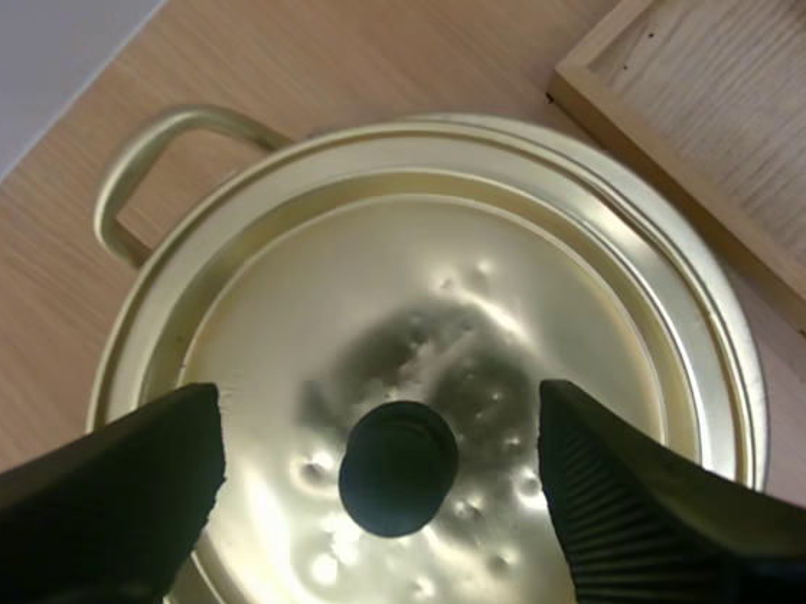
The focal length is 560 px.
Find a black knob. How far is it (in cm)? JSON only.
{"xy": [395, 467], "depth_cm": 11.9}
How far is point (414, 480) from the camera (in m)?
0.119
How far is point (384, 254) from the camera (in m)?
0.155
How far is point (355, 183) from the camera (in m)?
0.154
